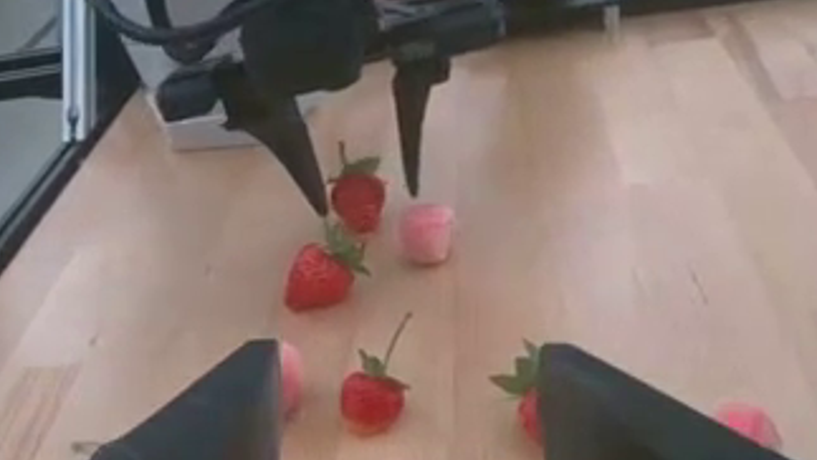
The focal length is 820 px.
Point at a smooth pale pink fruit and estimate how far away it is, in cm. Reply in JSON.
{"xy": [426, 218], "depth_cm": 43.0}
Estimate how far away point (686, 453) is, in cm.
7.2
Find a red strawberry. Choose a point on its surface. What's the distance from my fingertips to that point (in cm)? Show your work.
Where the fingertips would meet: pixel (422, 393), depth ≈ 10.9 cm
Red strawberry: pixel (330, 264), depth ≈ 41.6 cm
Forward = object depth − fingertip depth = 41.6 − 10.9 = 30.7 cm
Right of the fingertips ≈ -1.7 cm
Down from the fingertips ≈ -1.3 cm
Total distance = √(forward² + right² + down²) = √(30.7² + (-1.7)² + (-1.3)²) = 30.8 cm
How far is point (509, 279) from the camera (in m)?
0.415
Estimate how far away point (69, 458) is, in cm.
36.9
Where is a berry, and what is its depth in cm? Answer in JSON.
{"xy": [357, 193], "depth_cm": 46.7}
